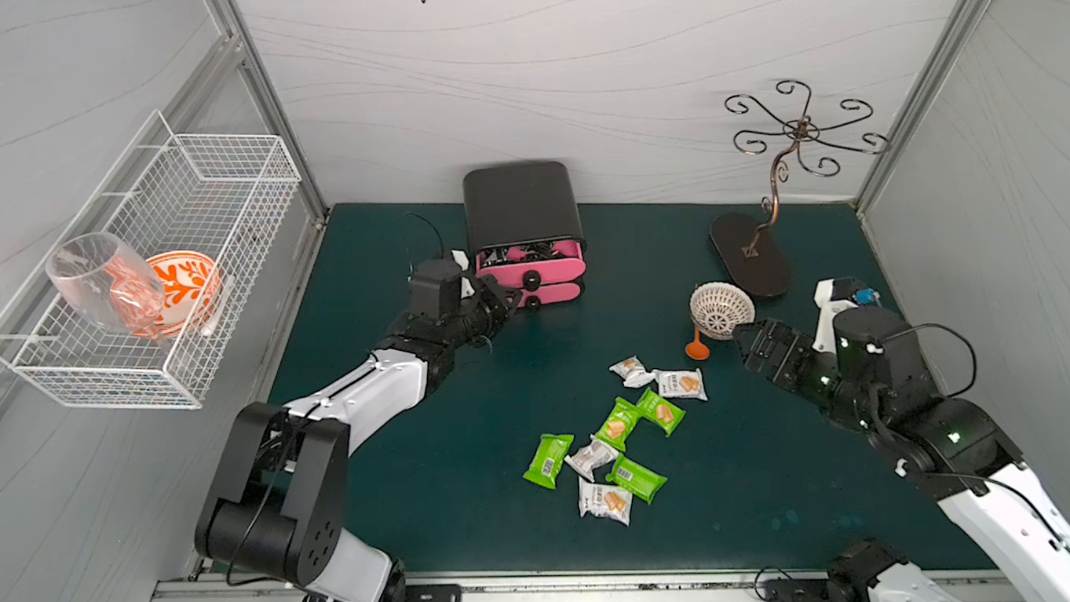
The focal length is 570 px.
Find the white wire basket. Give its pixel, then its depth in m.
(178, 235), 0.763 m
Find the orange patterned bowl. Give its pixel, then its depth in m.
(191, 282), 0.688 m
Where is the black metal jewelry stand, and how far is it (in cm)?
(761, 272), 111.0 cm
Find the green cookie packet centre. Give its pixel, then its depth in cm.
(616, 429), 90.7 cm
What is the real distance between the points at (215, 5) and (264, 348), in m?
0.594
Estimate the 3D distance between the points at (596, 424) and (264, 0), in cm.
85.7
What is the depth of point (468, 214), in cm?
101.0
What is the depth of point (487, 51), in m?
1.002
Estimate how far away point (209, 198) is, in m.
0.809
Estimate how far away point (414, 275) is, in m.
0.709
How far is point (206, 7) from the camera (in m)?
0.902
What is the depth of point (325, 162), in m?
1.178
